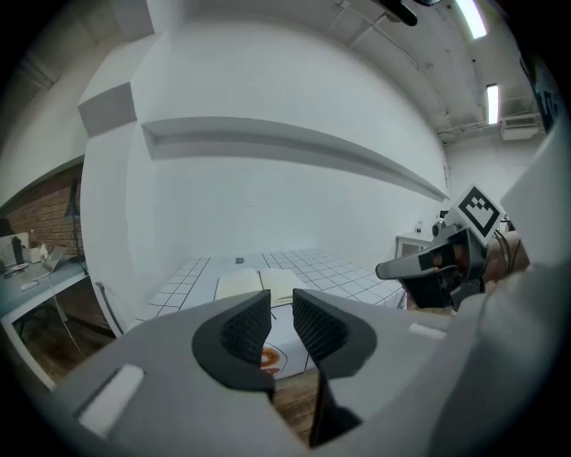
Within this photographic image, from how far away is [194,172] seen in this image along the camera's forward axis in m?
0.630

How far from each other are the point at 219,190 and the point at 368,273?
82.9cm

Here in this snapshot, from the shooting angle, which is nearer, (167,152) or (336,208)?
(167,152)

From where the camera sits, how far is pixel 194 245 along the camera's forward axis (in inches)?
26.23

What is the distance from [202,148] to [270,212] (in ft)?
1.792

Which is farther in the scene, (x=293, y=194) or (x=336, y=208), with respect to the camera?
(x=336, y=208)

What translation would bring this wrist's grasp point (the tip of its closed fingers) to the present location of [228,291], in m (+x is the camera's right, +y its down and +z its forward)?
(-0.178, 0.150, 0.264)

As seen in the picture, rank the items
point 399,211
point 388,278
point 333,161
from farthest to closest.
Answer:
point 399,211
point 333,161
point 388,278

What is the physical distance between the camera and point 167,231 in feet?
1.997

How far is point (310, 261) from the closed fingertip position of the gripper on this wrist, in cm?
59.3

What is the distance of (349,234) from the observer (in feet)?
3.318

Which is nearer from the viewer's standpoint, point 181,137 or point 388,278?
point 388,278

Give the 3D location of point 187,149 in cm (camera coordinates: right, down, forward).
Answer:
(-53.8, -42.7, 59.9)

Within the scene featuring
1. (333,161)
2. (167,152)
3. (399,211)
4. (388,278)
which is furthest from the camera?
(399,211)

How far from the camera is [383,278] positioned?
0.517ft

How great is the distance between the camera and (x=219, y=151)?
2.159ft

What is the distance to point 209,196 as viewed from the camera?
0.671m

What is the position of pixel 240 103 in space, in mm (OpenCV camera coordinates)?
(-220, -620, 522)

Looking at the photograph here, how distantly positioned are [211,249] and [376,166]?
150.3 centimetres

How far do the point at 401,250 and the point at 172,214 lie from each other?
2.045 m

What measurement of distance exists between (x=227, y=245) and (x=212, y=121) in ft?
2.180

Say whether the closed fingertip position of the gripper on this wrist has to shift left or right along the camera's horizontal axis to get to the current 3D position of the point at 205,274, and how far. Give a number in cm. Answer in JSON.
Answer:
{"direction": "left", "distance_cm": 32.7}

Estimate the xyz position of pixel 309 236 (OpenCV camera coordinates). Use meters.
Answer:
(0.169, 0.076, 0.893)

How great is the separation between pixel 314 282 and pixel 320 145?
0.868 m

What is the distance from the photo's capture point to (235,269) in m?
0.564

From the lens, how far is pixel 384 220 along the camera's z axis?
1.167 m

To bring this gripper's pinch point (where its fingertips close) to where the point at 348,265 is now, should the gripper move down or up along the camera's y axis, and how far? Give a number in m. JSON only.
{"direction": "down", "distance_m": 0.137}
